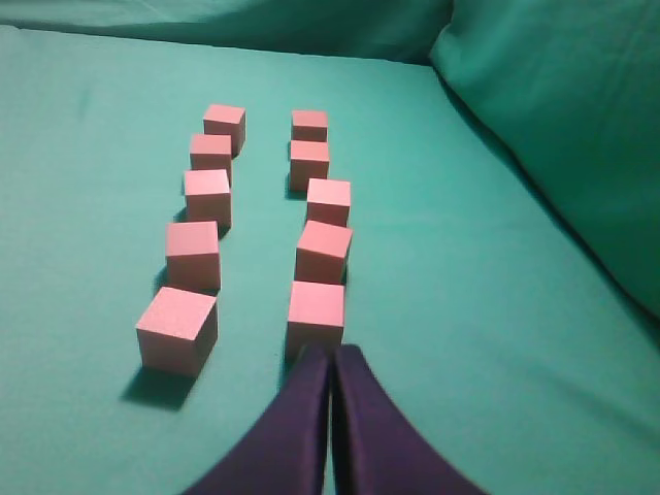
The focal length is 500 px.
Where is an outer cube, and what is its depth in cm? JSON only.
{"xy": [193, 250], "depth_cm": 29.5}
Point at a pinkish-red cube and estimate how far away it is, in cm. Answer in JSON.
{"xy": [328, 196], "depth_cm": 35.6}
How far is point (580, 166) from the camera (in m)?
0.392
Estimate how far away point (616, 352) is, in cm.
30.8
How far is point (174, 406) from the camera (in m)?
0.244
